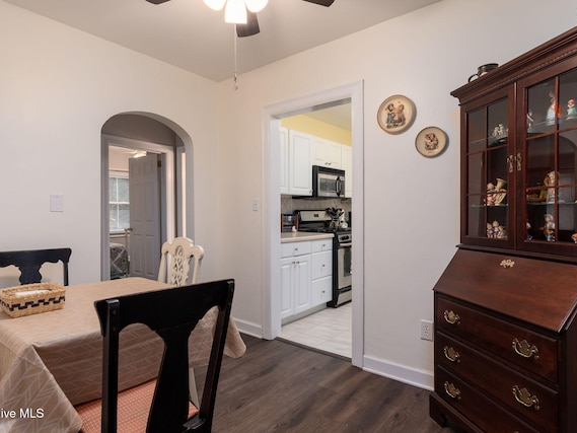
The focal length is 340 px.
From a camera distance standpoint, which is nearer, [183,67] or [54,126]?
[54,126]

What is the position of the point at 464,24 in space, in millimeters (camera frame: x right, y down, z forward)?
(1106, -1206, 2172)

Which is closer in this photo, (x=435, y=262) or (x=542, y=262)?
(x=542, y=262)

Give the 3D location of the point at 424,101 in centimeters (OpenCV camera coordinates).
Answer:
(92, -78, 233)

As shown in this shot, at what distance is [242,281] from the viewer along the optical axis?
134 inches

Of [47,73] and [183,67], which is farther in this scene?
[183,67]

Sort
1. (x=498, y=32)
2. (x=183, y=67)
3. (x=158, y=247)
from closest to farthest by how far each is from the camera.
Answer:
(x=498, y=32) < (x=183, y=67) < (x=158, y=247)

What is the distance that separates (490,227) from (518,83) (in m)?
0.71

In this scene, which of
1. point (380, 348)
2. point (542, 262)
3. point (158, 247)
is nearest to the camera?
point (542, 262)

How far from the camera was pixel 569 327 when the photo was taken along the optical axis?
1231 millimetres

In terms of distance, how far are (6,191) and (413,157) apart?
272cm

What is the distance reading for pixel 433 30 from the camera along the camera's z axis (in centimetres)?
229

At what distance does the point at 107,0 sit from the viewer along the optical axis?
214 centimetres

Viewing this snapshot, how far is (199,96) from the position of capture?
341 cm

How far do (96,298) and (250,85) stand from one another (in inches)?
96.2

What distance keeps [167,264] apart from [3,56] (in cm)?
171

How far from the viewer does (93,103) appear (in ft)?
8.45

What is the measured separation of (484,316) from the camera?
1.57m

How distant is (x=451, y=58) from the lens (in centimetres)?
222

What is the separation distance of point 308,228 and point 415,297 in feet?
8.32

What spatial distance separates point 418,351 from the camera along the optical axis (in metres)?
2.36

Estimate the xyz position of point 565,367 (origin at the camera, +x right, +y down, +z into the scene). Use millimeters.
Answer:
(973, 532, 1229)

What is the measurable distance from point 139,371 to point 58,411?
0.34 metres
